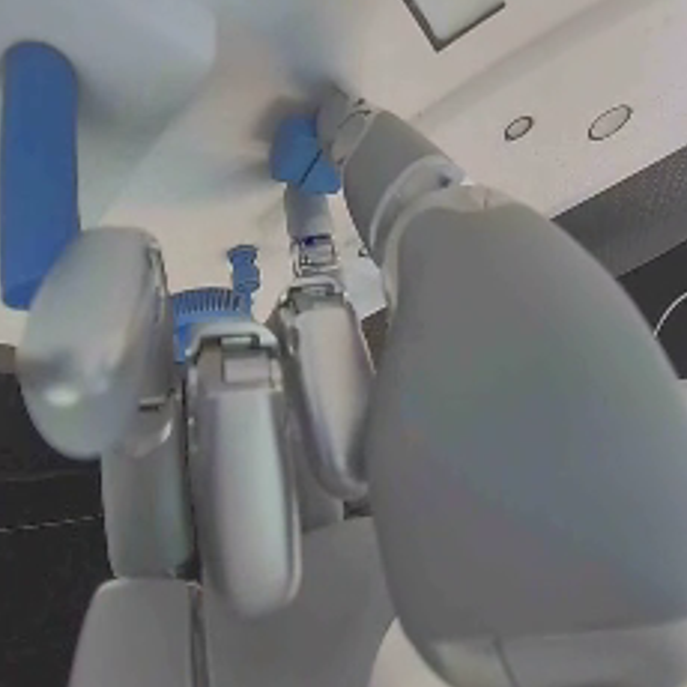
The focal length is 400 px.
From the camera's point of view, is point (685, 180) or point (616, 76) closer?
point (616, 76)

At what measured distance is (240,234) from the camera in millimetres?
171

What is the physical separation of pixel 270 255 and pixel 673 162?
0.895 feet

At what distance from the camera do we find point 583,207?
0.238 metres

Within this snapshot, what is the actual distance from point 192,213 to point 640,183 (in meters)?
0.283

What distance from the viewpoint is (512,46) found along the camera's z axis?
105 mm

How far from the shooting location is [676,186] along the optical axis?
9.64 inches

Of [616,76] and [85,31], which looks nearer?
[85,31]

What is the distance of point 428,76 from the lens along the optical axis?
113 mm

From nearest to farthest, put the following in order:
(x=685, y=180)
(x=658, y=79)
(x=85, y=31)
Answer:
1. (x=85, y=31)
2. (x=658, y=79)
3. (x=685, y=180)

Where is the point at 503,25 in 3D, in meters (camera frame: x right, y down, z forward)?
(0.046, -0.075, 0.096)

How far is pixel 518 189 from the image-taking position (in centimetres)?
17.6

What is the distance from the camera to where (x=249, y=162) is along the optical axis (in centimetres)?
13.2

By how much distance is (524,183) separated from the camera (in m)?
0.173

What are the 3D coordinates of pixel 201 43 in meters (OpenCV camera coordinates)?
(-0.034, -0.052, 0.077)

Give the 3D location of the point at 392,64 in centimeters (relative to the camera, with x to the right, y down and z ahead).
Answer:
(1.3, -6.6, 10.6)

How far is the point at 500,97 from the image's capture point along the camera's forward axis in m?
0.115

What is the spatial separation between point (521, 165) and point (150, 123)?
14.5cm

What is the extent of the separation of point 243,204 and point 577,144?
0.484 feet

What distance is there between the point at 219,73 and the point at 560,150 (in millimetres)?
142

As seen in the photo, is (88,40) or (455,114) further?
(455,114)

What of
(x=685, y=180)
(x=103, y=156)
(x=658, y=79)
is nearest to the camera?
(x=103, y=156)
